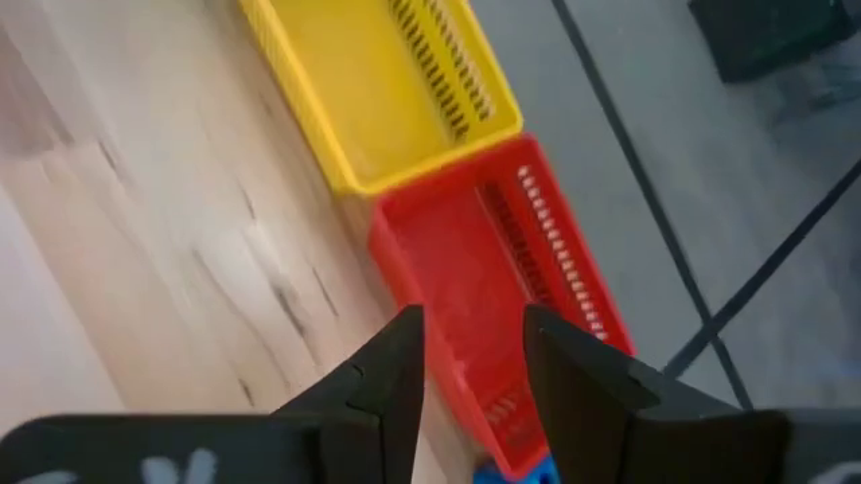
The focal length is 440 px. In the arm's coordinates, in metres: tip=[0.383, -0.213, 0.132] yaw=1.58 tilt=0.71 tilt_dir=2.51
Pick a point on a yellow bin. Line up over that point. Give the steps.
Yellow bin: at (365, 94)
Where the gripper would land: (326, 324)
Error right in the picture: about 0.015 m
Error up in the picture: about 0.139 m
Picture right, in the arm's axes = (cos(yaw), sin(yaw)) = (cos(1.58), sin(1.58)) = (-0.009, 1.000)
Picture up, in the arm's axes = (-sin(yaw), cos(yaw)) = (-1.000, -0.009)
Move = error right * picture right + error up * picture up = 0.015 * (-0.009, 1.000) + 0.139 * (-1.000, -0.009) = (-0.139, 0.014) m
Goal = tip + move = (0.383, -0.213) + (-0.139, 0.014) = (0.244, -0.199) m
Distance to move = sqrt((-0.139)^2 + 0.014^2) = 0.140 m
Lined up before the move (within 0.02 m)? 0.140 >= 0.02, so no
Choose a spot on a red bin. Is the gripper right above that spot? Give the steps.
Red bin: at (505, 288)
Where the gripper would land: (326, 324)
Error right in the picture: about 0.118 m
Error up in the picture: about 0.025 m
Picture right, in the arm's axes = (cos(yaw), sin(yaw)) = (cos(1.58), sin(1.58)) = (-0.009, 1.000)
Picture up, in the arm's axes = (-sin(yaw), cos(yaw)) = (-1.000, -0.009)
Move = error right * picture right + error up * picture up = 0.118 * (-0.009, 1.000) + 0.025 * (-1.000, -0.009) = (-0.026, 0.118) m
Goal = tip + move = (0.383, -0.213) + (-0.026, 0.118) = (0.357, -0.095) m
Distance to move = sqrt((-0.026)^2 + 0.118^2) = 0.121 m
Lined up (within 0.02 m)? 0.121 >= 0.02, so no
